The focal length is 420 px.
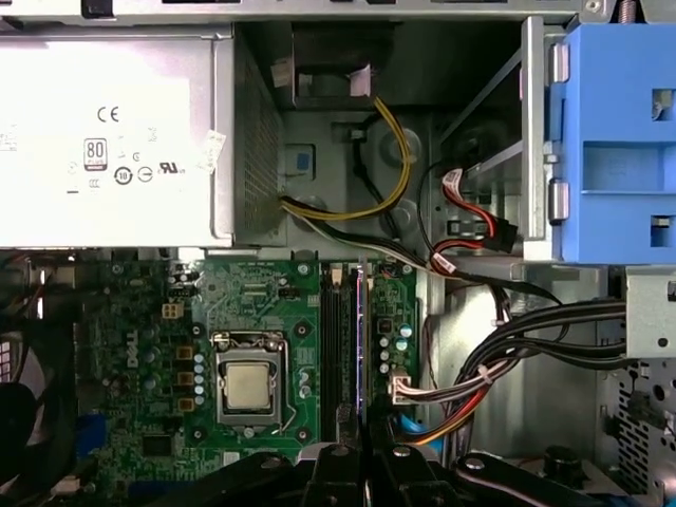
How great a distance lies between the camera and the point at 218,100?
0.152 m

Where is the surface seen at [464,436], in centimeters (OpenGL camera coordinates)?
(7.5, -10.4, -24.4)

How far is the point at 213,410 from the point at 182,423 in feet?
0.082

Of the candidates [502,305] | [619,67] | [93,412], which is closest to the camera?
[619,67]

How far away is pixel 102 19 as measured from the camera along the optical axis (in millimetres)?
144

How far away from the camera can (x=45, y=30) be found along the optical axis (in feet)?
0.494

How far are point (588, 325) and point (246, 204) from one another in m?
0.271

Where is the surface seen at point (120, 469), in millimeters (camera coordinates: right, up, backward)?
(-155, -151, -298)

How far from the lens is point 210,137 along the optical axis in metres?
0.152

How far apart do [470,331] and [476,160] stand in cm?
14.0

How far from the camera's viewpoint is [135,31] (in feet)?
0.494

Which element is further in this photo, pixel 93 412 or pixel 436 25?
pixel 93 412

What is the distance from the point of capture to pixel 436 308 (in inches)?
11.75

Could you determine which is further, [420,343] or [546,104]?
[420,343]

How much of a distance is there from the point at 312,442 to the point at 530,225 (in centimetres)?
22.3

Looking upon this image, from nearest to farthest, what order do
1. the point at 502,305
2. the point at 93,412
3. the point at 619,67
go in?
1. the point at 619,67
2. the point at 502,305
3. the point at 93,412

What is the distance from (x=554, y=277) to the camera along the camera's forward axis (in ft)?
0.820

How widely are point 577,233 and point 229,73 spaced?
0.441ft

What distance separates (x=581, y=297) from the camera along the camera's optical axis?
25.1 centimetres

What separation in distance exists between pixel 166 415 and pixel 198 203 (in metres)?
0.208

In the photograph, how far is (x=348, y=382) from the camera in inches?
11.42

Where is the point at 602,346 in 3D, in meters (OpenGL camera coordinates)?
(0.126, -0.042, -0.197)

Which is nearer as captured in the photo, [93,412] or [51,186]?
[51,186]
